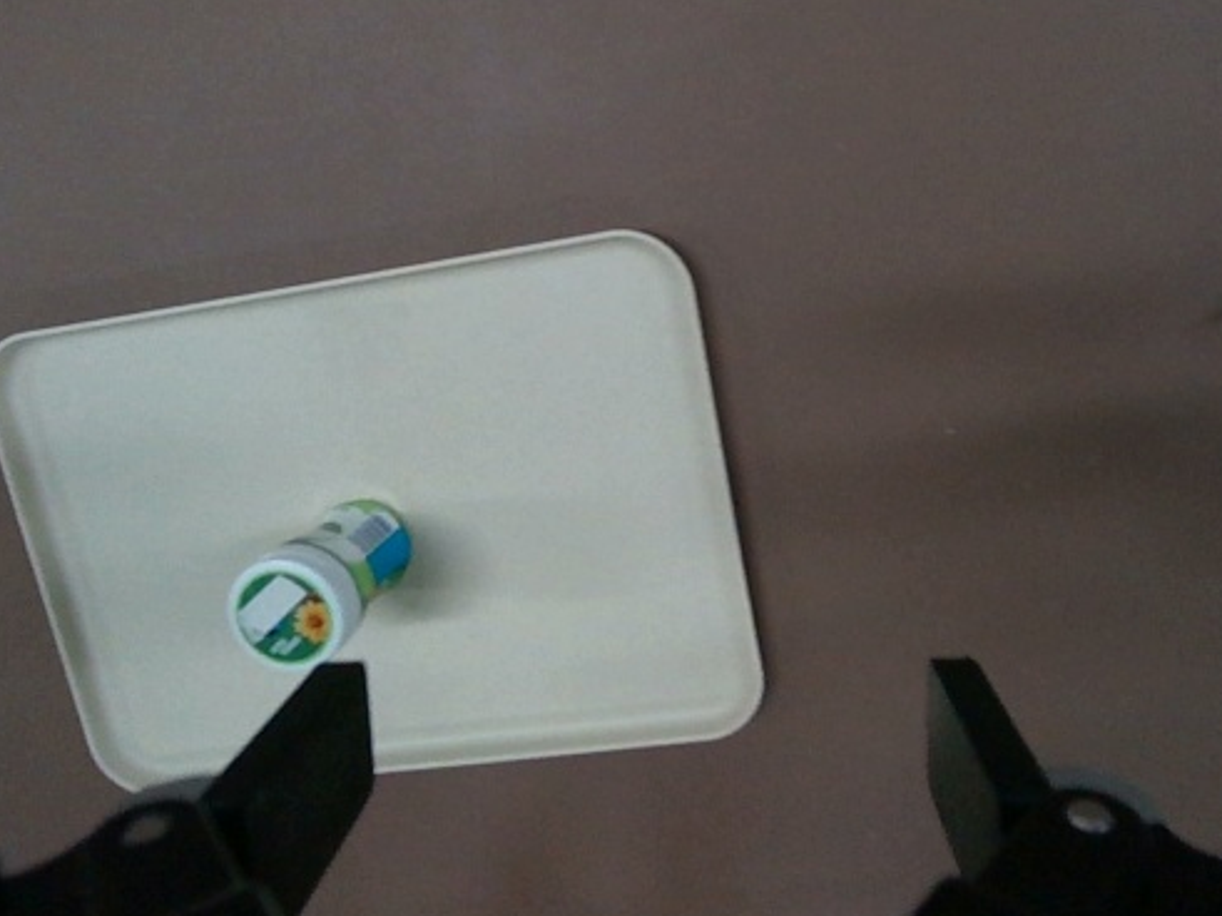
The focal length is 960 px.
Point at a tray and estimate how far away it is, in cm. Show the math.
Location: (528, 414)
Opposite edges: (328, 283), (413, 771)
Span in pixels = √((413 - 328)² + (771 - 283)²) = 495 px
Actual span ≈ 27.3 cm
Depth = focal length · actual span / span in pixels = 960 · 27.3 / 495 = 52.9 cm
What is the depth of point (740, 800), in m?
0.52
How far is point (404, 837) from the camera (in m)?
0.54
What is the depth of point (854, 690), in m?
0.50
